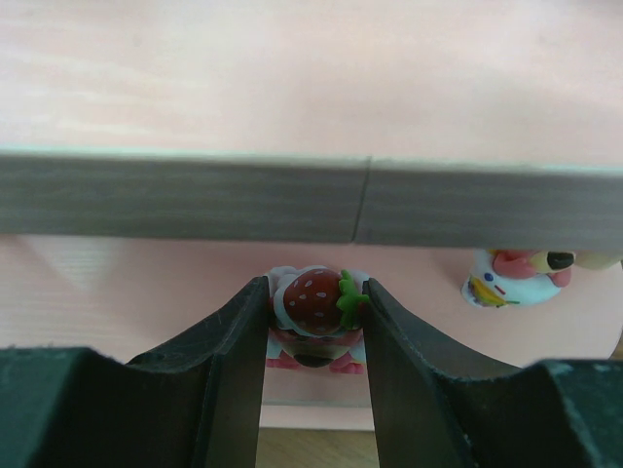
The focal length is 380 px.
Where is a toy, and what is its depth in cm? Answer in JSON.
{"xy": [316, 301], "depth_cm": 12.1}
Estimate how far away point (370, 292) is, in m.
0.12
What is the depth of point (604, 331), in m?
0.20
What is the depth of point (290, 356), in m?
0.14
